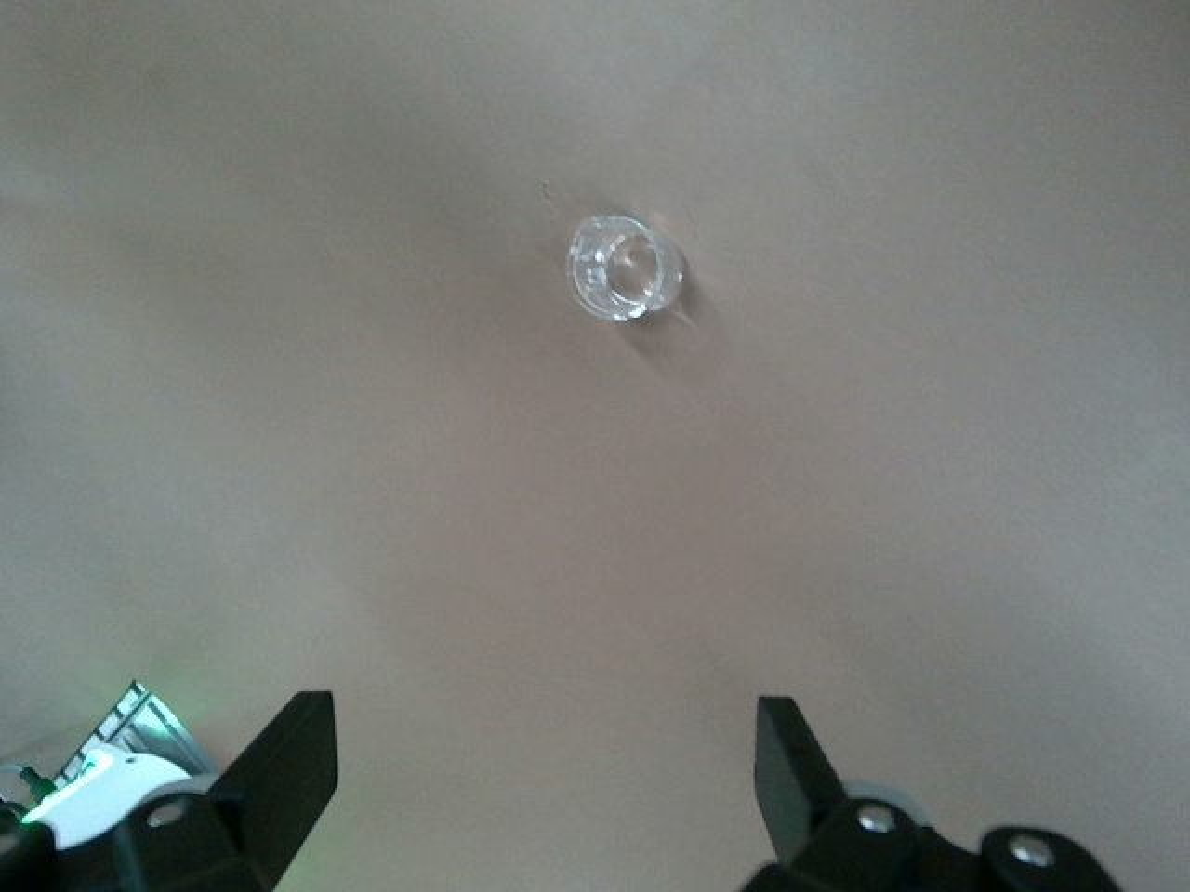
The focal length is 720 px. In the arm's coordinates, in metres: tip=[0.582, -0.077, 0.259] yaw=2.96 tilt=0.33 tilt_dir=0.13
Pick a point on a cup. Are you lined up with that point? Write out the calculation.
Cup: pixel (625, 266)
Spot straight below the gripper: (720, 459)
Offset right in the picture ≈ -0.055 m
Offset up in the picture ≈ 0.107 m
Picture right, in the arm's axes = (cos(yaw), sin(yaw)) = (cos(2.96), sin(2.96)) = (-0.984, 0.181)
Picture up, in the arm's axes = (-sin(yaw), cos(yaw)) = (-0.181, -0.984)
Move = offset right × picture right + offset up × picture up = -0.055 × (-0.984, 0.181) + 0.107 × (-0.181, -0.984) = (0.035, -0.115) m
Goal = tip + move = (0.582, -0.077) + (0.035, -0.115) = (0.617, -0.192) m
Length of the move = √(0.035² + (-0.115)²) = 0.120 m
Lined up (within 0.02 m)? 0.120 ≥ 0.02, so no
